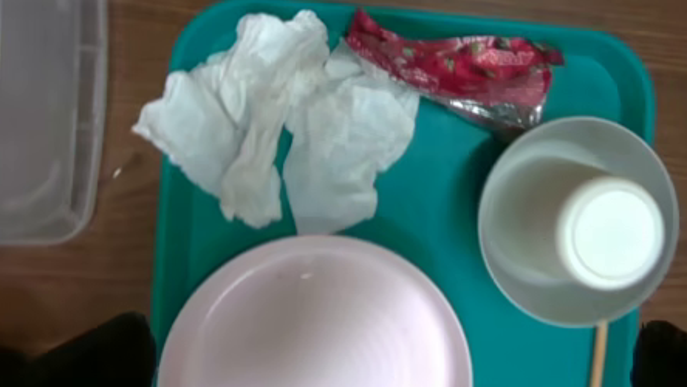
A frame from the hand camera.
The depth of the point at 420,380 is 324 mm.
The estimated depth of the point at 519,297 from the camera is 282 mm.
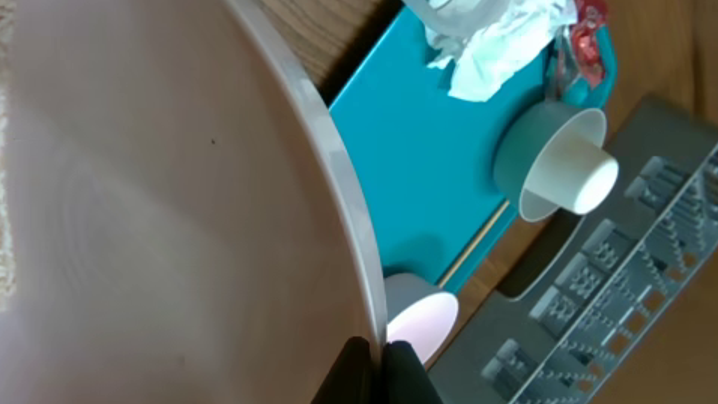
The depth of the point at 685,0 is 517 mm.
The estimated depth of the point at 472,138 from the camera is 416 mm.
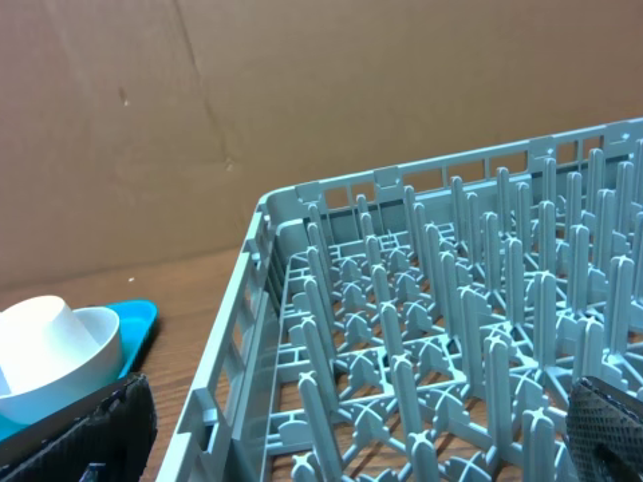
The depth of the point at 529,354 is 325 mm.
The estimated depth of the point at 611,237 from the camera is 375 mm.
